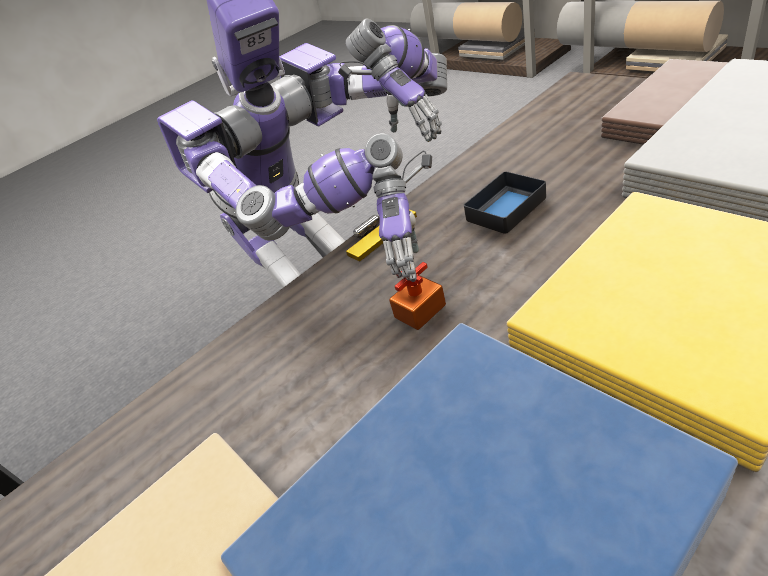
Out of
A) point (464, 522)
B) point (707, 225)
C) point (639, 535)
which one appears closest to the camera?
point (639, 535)

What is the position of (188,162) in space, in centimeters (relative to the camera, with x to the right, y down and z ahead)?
(-46.8, -30.0, 126.3)

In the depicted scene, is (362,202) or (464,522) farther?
(362,202)

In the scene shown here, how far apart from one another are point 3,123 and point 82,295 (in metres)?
2.888

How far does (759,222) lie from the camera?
100.2cm

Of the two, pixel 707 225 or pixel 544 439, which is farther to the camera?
pixel 707 225

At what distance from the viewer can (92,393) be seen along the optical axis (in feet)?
7.712

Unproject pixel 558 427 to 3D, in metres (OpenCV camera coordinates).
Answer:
(0.252, 0.202, 0.762)

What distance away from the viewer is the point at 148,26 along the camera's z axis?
5283 mm

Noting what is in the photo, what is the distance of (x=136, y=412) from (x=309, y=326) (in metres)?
0.405

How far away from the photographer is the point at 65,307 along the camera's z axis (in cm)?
294.0

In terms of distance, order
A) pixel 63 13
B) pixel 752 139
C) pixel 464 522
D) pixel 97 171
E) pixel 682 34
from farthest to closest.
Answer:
pixel 63 13
pixel 97 171
pixel 682 34
pixel 752 139
pixel 464 522

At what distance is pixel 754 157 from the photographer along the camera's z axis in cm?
112.8

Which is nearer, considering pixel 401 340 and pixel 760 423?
pixel 760 423

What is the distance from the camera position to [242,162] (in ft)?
4.768

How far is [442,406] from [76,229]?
11.985ft

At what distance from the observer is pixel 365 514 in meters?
0.731

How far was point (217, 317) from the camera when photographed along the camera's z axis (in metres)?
2.555

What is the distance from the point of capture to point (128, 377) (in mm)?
2376

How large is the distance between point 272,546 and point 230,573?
0.070 meters

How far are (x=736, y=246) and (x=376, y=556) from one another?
83.2 centimetres

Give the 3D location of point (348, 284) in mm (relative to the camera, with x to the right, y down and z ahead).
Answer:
(-86, -8, 1278)

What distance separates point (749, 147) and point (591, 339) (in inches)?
25.97
